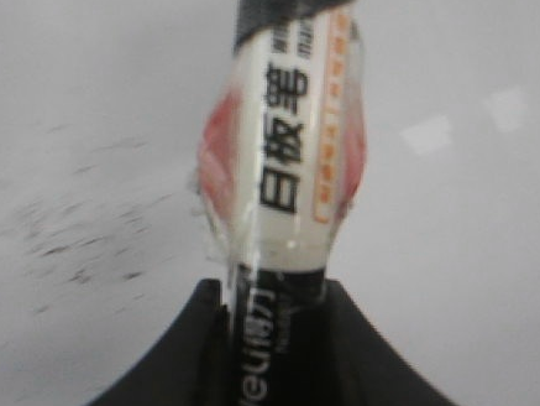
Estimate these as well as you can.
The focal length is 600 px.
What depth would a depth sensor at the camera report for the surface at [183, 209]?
about 23.1 cm

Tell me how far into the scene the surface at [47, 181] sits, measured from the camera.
about 21.2 cm

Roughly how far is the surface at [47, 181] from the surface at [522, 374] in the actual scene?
about 27.6 cm

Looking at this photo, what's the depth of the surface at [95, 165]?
about 21.1 cm

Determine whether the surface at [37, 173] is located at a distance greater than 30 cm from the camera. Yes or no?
no

